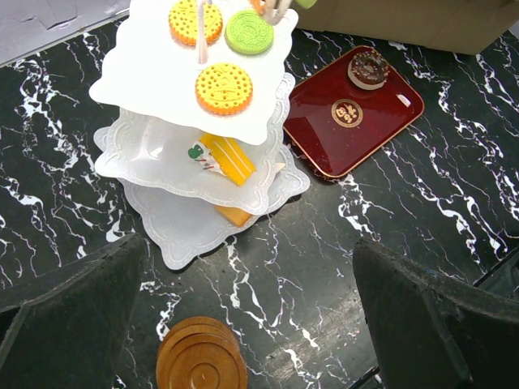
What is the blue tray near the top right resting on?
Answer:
The tray is dark red, on a black marbled surface.
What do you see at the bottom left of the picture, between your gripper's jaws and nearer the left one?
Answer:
A round brown wooden-looking object with concentric rings
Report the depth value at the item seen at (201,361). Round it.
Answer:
0.44 meters
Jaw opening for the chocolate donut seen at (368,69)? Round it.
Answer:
0.07 meters
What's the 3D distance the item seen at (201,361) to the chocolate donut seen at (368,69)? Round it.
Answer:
0.53 meters
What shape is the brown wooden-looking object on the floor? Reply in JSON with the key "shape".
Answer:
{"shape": "round"}
